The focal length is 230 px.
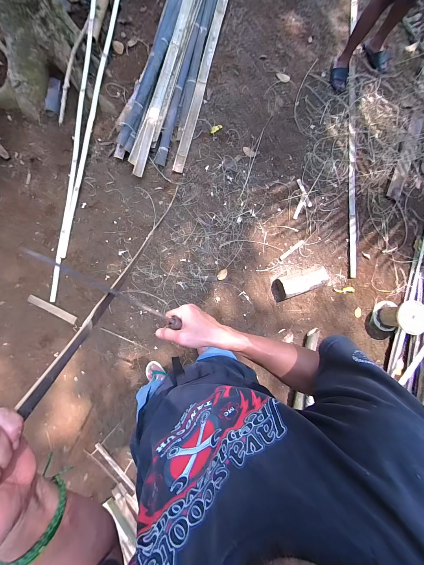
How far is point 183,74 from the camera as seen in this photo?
60.69 inches

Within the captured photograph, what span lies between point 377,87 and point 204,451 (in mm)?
2492

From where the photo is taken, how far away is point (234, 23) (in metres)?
1.642

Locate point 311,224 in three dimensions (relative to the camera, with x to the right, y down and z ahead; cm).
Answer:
(67.1, -39.0, 157.6)

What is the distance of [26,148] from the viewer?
5.114ft

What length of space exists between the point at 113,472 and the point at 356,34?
308.0 cm

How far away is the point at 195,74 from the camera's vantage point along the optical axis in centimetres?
156.3

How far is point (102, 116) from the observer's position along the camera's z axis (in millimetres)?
1572

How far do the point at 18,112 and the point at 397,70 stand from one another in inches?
109.40

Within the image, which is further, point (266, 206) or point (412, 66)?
point (412, 66)

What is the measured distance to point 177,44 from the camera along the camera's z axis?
4.964 ft

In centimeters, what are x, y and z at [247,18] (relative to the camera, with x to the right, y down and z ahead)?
(25.1, -186.4, 165.3)

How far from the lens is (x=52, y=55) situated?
145.6cm

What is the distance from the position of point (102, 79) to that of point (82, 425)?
86.03 inches

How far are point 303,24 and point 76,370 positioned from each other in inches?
111.60

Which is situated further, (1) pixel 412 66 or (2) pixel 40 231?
(1) pixel 412 66

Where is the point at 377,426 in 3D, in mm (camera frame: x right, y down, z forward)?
(148, 129, 210)

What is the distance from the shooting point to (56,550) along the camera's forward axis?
10.00 inches

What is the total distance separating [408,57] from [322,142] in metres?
1.065

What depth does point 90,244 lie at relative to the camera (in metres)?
1.472

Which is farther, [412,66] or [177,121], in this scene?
[412,66]
